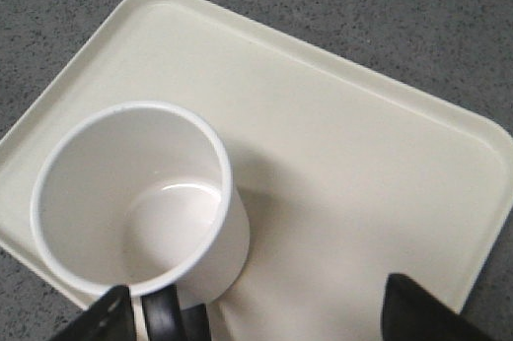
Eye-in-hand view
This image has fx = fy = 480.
- how far r the fingers from the mug
- Looks like 213 mm.
